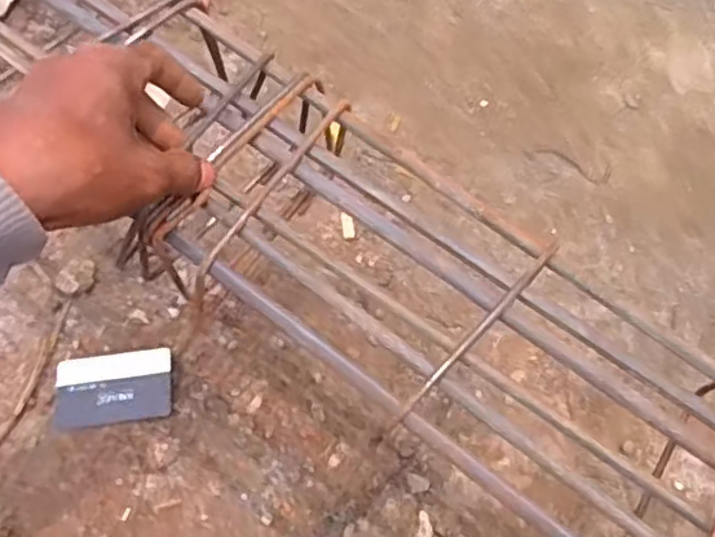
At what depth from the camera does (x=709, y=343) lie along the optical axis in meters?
0.596

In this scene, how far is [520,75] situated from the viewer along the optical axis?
0.722 metres

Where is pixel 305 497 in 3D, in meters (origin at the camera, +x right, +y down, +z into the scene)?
(-0.038, 0.171, 0.558)

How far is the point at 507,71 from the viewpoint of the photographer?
28.51 inches

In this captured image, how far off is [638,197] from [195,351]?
0.410 m

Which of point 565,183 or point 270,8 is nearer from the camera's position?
point 565,183

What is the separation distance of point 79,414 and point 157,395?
5.9cm

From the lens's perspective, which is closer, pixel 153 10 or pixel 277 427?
pixel 153 10

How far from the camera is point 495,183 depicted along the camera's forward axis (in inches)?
26.03

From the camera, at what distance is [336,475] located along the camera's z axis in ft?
1.849

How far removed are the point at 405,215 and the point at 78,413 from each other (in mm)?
327

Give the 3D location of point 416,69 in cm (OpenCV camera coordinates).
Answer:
(5.8, -19.5, 72.8)

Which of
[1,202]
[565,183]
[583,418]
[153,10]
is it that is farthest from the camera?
[565,183]

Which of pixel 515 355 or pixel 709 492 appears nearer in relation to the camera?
pixel 709 492

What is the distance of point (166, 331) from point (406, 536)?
25.2 centimetres

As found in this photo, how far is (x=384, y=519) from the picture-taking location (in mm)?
543

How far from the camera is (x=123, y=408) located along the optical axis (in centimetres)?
58.7

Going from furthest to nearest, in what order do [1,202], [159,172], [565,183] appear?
[565,183] > [159,172] > [1,202]

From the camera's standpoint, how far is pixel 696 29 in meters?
0.753

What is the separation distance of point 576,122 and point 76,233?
0.461m

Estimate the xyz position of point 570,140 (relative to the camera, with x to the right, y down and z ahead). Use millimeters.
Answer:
(200, -120, 688)

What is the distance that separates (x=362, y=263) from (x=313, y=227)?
5.7 cm

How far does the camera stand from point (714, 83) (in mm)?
716
